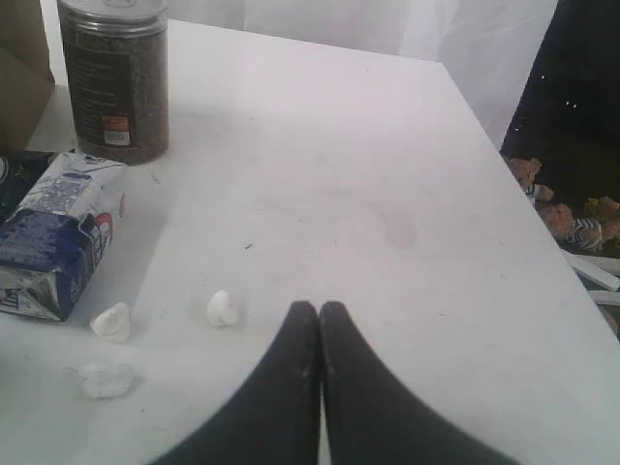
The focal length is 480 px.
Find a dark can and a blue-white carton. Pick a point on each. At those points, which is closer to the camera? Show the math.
Dark can: pixel (113, 77), depth ≈ 34.5 cm
Blue-white carton: pixel (59, 232), depth ≈ 26.0 cm
Depths: 26.0 < 34.5
Closer to the camera: blue-white carton
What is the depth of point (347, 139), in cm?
49.1
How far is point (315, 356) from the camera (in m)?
0.09
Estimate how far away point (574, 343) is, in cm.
32.4
